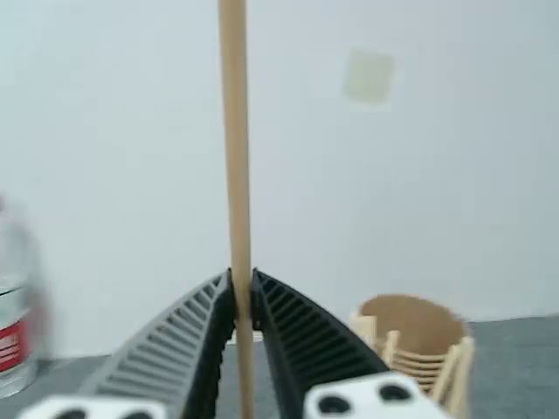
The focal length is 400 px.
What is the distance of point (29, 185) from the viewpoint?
461mm

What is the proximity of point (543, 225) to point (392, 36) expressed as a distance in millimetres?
343

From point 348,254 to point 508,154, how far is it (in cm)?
24.5

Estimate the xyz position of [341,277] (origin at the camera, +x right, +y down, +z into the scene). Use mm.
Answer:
(98, 99, 545)

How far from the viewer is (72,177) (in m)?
0.47

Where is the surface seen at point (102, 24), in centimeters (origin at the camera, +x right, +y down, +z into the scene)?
(-18.1, -19.6, 43.2)

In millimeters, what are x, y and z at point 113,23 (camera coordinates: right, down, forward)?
(-170, -197, 433)

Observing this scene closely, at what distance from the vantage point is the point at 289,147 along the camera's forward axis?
48.6cm

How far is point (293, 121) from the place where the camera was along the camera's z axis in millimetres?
479

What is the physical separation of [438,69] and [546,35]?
140mm

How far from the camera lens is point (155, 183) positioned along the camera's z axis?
0.48m

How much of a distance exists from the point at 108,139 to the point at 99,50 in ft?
0.32

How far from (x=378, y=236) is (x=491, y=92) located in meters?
0.23

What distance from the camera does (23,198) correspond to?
1.523 ft

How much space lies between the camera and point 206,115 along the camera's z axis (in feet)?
1.53

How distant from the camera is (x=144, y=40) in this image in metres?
0.44

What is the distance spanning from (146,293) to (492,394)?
1.434ft

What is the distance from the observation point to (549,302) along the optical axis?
1.966 feet
